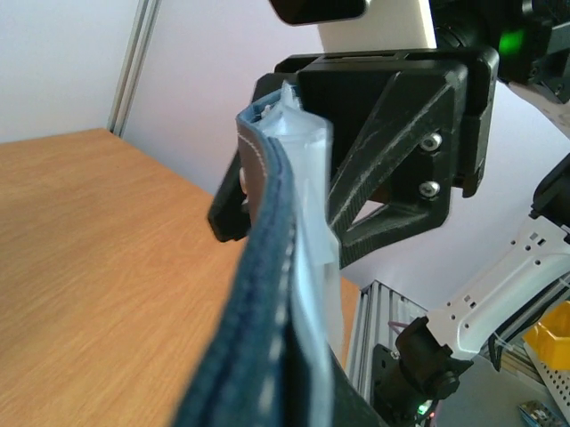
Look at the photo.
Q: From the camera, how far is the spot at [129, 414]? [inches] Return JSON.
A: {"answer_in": 13.9}
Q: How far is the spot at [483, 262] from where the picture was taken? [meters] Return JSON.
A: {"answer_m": 0.731}
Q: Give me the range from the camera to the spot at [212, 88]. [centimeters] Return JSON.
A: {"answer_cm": 75.5}
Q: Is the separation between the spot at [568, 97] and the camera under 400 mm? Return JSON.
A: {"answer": true}
